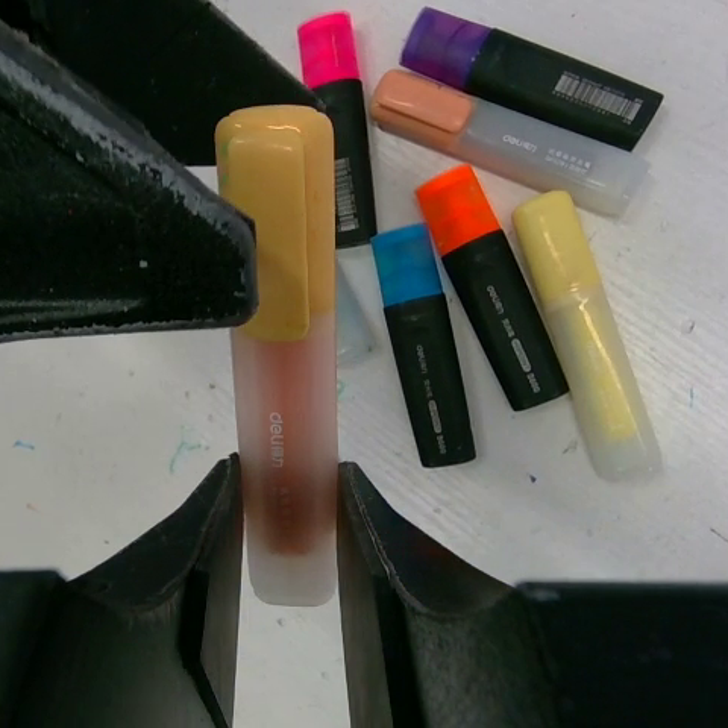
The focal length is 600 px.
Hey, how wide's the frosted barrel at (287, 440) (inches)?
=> Looks like 0.9 inches.
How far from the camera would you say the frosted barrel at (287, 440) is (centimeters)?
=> Somewhere near 13.2 centimeters.
